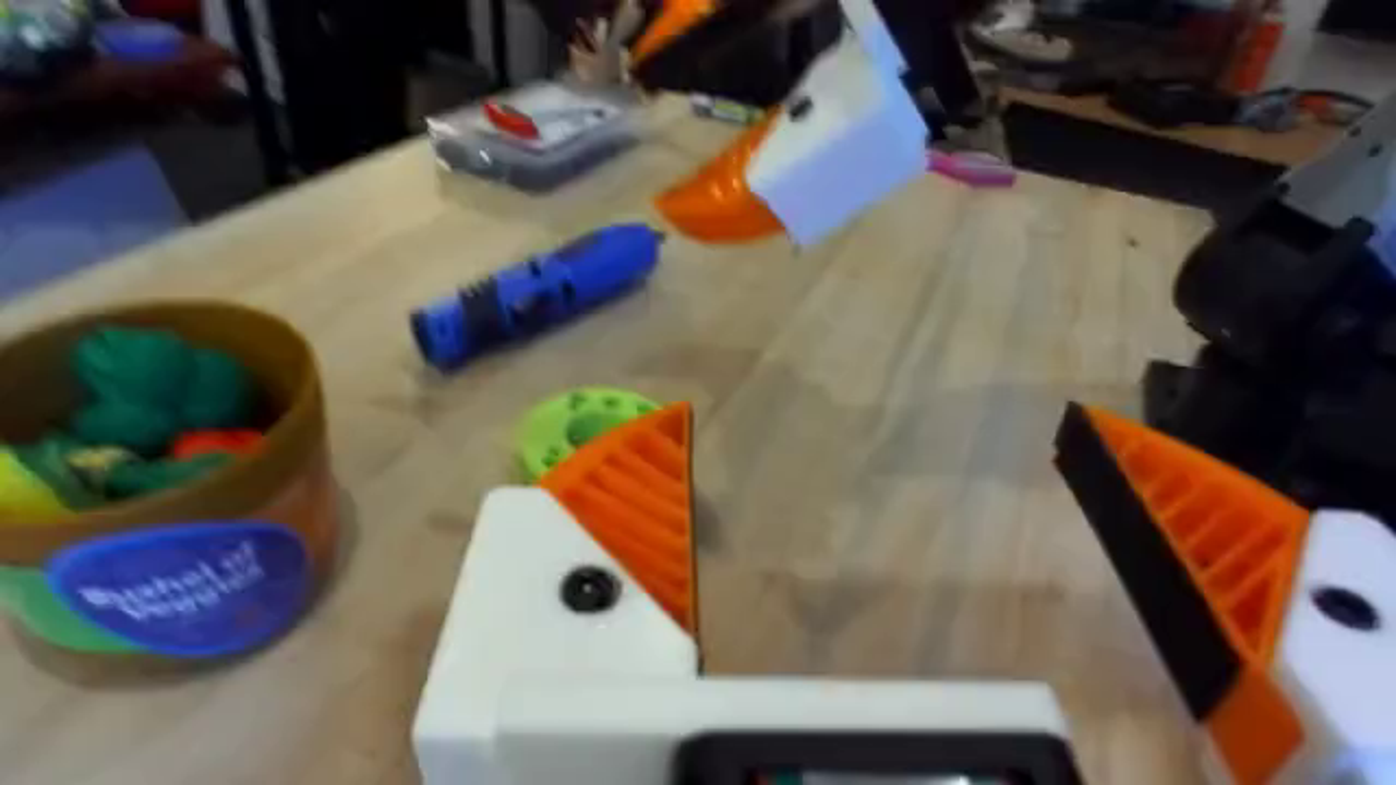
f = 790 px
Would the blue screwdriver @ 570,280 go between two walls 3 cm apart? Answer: No.
